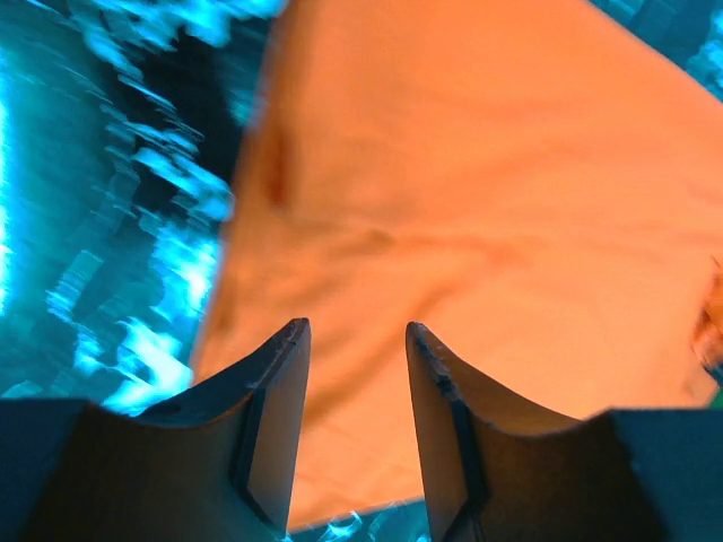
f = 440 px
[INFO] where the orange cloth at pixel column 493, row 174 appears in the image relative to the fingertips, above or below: above
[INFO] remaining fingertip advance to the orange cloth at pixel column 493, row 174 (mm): 92
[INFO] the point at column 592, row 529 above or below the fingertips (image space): below
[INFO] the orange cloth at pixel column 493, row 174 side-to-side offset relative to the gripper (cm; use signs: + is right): 6.4
